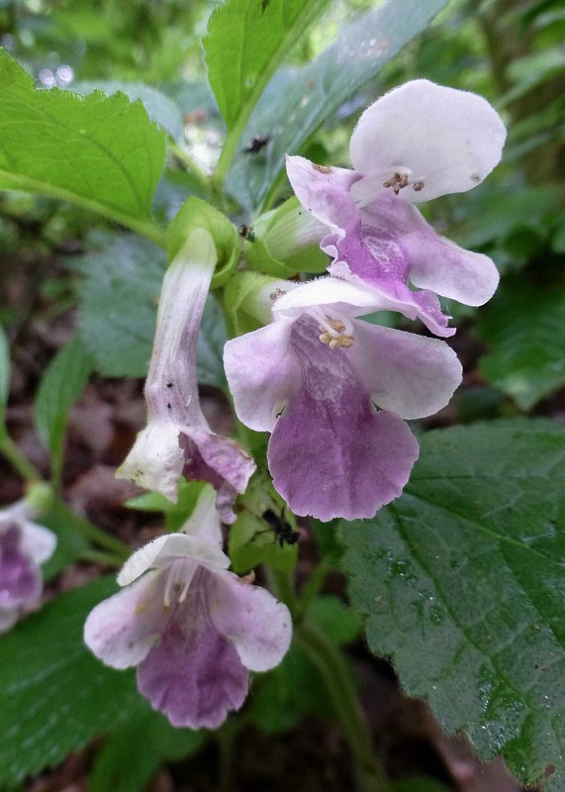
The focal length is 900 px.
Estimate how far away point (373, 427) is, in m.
0.106
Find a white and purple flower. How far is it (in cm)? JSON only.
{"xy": [180, 397], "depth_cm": 10.7}
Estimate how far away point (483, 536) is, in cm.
12.1
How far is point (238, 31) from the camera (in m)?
0.114
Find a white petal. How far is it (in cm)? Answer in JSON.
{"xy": [428, 138], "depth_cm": 10.6}
